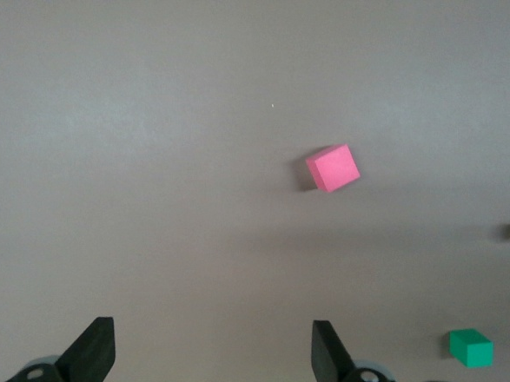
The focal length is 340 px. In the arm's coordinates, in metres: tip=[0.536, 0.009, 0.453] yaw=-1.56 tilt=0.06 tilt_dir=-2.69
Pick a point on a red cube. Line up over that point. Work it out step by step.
Red cube: pixel (333, 167)
Where the gripper would land: (222, 211)
Error right in the image ≈ 0.182 m
Error up in the image ≈ 0.075 m
Image right, in the arm's axes = (cos(yaw), sin(yaw)) = (cos(-1.56), sin(-1.56)) = (0.011, -1.000)
Image up, in the arm's axes = (-sin(yaw), cos(yaw)) = (1.000, 0.011)
Move = error right * image right + error up * image up = 0.182 * (0.011, -1.000) + 0.075 * (1.000, 0.011) = (0.077, -0.181) m
New position = tip + move = (0.536, 0.009) + (0.077, -0.181) = (0.613, -0.172) m
Distance to move = sqrt(0.077^2 + (-0.181)^2) = 0.197 m
Lined up to begin with (within 0.02 m)? 0.197 >= 0.02, so no
